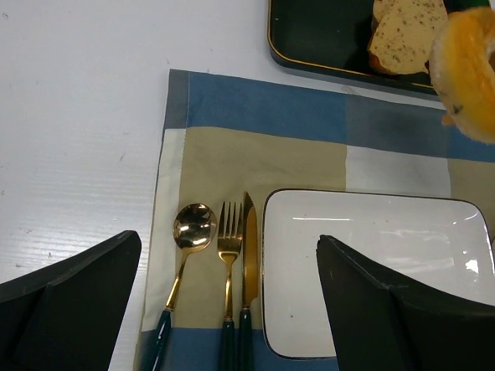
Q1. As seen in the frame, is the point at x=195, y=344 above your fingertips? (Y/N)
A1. N

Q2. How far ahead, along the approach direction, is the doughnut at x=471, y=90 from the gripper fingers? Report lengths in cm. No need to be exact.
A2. 12 cm

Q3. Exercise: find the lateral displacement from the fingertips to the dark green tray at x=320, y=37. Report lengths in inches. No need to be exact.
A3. right 4 in

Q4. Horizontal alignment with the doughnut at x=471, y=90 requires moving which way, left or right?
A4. right

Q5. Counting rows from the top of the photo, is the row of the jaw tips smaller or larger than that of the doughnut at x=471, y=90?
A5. larger

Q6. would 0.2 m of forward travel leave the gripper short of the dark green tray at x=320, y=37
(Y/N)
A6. Y

